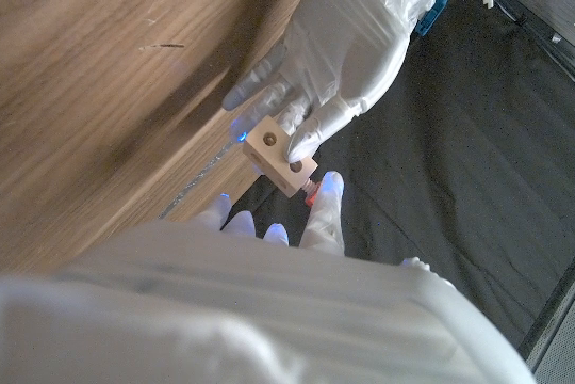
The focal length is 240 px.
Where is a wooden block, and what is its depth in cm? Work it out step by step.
Position in the image: (265, 143)
Endpoints: (252, 130), (305, 182)
Size in the image = sqrt((305 - 252)^2 + (182 - 130)^2) = 74 px
True size ≈ 6.6 cm
Depth = focal length * true size / size in the image = 240 * 6.6 / 74 = 21.4 cm
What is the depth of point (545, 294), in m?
0.65
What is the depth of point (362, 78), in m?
0.20
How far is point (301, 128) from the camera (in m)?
0.21
